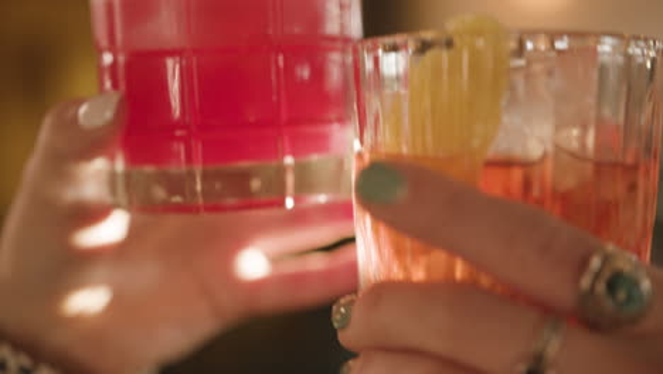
Prompt: How big is the glass base seen at (235,186) along its longest side?
Response: 84 millimeters

Prompt: How wide should I open the fingers to get around the lemon slice garnish seen at (452,94)?
Response: 25 millimeters

Prompt: Not the length, the width: how wide is the ring on finger seen at (614,289)?
Response: 18 millimeters

Prompt: For this image, determine the depth of the ring on finger seen at (614,289).
Response: 204 millimeters

Prompt: Which of these two is further from the camera: the lemon slice garnish seen at (452,94), the glass base seen at (235,186)?
Response: The glass base

